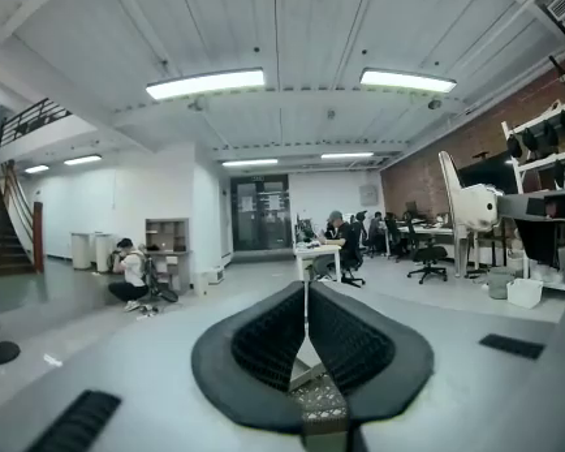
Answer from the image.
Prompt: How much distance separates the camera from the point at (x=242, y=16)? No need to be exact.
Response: Seen from the camera, the point at (x=242, y=16) lies at a depth of 1.1 metres.

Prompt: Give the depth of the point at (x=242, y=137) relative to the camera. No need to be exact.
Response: From where the picture was taken, the point at (x=242, y=137) is about 3.6 metres away.

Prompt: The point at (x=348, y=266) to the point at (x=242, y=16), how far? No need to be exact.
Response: The point at (x=242, y=16) lies at a distance from the point at (x=348, y=266) of about 3.2 metres.

